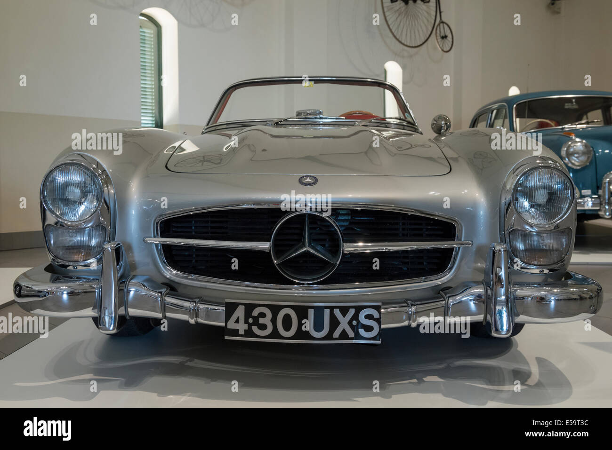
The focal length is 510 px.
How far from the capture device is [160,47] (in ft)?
18.6

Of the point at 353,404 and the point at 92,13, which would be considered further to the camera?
the point at 92,13

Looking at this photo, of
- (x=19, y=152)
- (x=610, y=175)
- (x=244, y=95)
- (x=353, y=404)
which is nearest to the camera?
(x=353, y=404)

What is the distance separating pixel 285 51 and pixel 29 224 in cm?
350

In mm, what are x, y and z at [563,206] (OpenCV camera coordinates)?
(732, -53, 1447)

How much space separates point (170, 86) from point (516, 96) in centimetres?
357

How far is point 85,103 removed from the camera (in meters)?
4.56

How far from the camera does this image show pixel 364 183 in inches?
56.9

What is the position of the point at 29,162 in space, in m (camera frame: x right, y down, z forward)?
(-2.30, -0.52, 4.24)

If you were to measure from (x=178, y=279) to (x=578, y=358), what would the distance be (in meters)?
1.34

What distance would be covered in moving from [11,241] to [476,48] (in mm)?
6934

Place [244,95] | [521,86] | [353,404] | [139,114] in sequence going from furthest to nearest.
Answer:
[521,86]
[139,114]
[244,95]
[353,404]

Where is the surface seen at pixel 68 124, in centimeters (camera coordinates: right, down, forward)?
(-207, -88, 445)

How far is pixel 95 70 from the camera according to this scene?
15.2ft

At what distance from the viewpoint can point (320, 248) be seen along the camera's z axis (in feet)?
4.67

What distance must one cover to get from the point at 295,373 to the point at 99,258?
2.22 ft

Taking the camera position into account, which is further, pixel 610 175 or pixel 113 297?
pixel 610 175

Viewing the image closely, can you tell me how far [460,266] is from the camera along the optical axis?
1458 mm

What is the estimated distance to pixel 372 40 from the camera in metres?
7.04

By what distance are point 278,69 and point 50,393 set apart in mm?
5408

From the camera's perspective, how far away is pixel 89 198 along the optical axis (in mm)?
1489

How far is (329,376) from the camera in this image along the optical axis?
5.00ft

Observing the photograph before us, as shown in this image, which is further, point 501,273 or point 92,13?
point 92,13
